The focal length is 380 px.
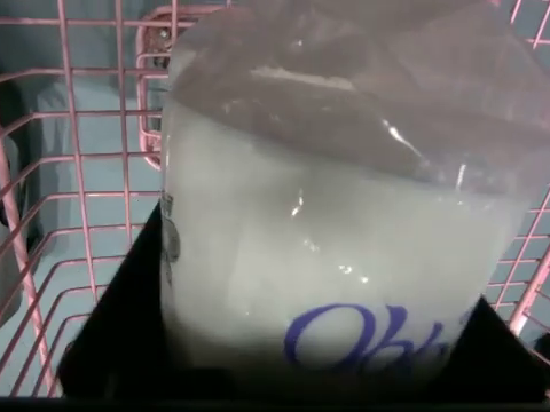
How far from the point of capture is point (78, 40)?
68.0 cm

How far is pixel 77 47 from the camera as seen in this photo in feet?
2.230

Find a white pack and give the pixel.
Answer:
(342, 196)

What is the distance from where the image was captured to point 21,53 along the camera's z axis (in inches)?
26.07

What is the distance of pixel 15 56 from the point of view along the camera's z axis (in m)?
0.661

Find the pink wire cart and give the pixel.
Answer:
[69, 149]

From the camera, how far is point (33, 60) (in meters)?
0.663
